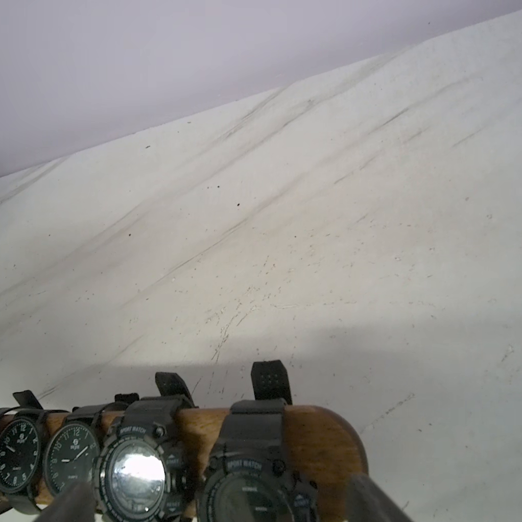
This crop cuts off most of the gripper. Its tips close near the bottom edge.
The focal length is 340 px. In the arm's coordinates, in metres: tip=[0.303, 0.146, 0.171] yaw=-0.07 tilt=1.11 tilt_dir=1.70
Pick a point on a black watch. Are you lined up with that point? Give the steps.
Black watch: pixel (257, 501)
Going straight down, the gripper lands at: (270, 515)
Gap right in the picture ≈ -0.004 m
Gap up in the picture ≈ 0.005 m
Picture right, in the arm's axes = (cos(yaw), sin(yaw)) = (cos(-0.07), sin(-0.07)) = (0.998, -0.070)
Picture up, in the arm's axes = (-sin(yaw), cos(yaw)) = (0.070, 0.998)
Move = gap right × picture right + gap up × picture up = -0.004 × (0.998, -0.070) + 0.005 × (0.070, 0.998) = (-0.004, 0.005) m
Target = tip + move = (0.303, 0.146) + (-0.004, 0.005) = (0.299, 0.151) m
Distance to move = √((-0.004)² + 0.005²) = 0.006 m
Lined up (within 0.02 m)? 0.006 < 0.02, so yes
